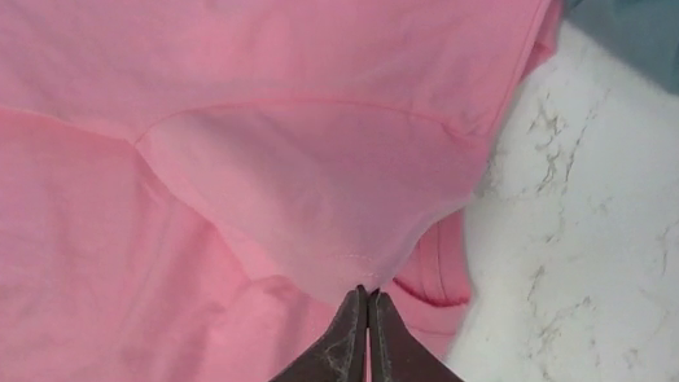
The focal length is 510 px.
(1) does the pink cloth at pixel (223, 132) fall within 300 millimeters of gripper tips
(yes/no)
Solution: yes
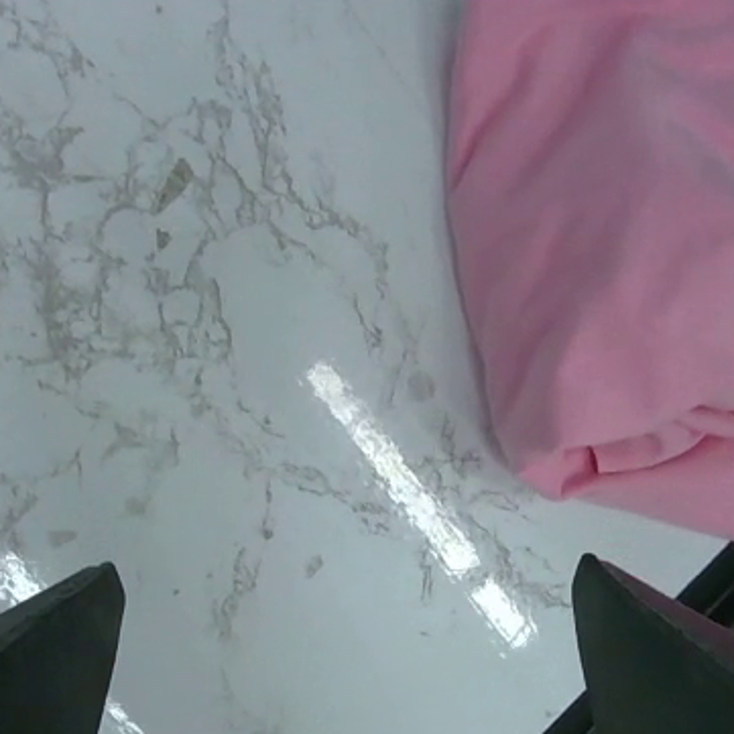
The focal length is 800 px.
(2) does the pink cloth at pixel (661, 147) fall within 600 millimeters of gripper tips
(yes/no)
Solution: yes
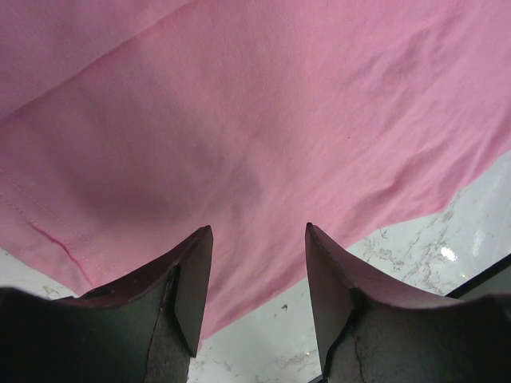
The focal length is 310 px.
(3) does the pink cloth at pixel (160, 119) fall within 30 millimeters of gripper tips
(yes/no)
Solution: no
